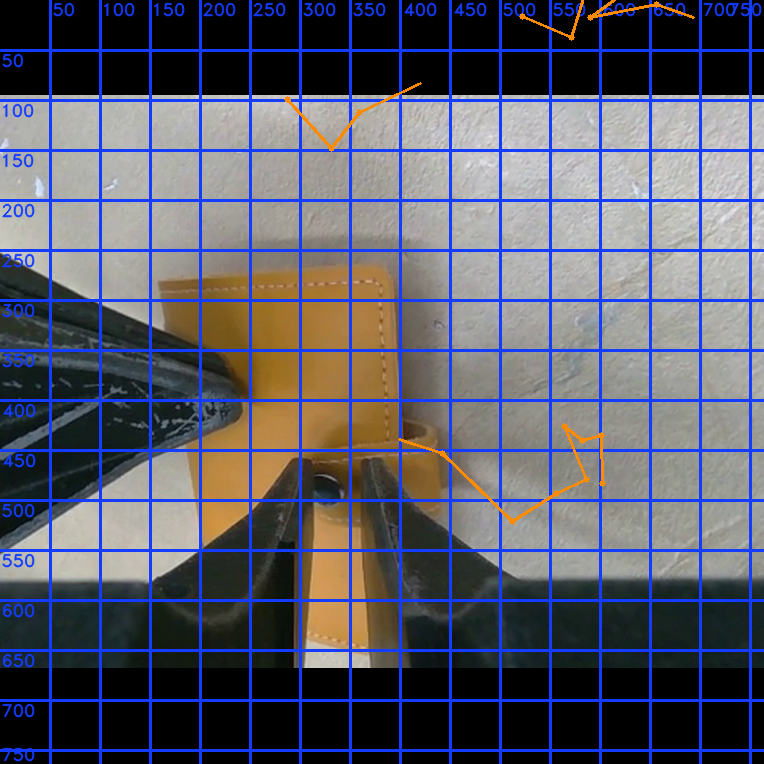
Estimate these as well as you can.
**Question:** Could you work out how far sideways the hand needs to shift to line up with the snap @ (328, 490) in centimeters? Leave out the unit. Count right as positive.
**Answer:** -0.2

